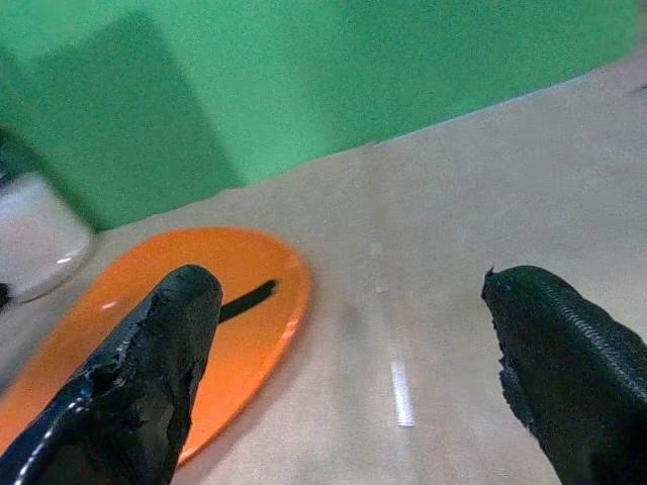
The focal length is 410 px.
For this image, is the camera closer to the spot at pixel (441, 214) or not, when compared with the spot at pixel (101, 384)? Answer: no
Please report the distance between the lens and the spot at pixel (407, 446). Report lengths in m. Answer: 0.192
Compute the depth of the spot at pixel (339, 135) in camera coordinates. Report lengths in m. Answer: 0.423
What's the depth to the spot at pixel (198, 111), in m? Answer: 0.413
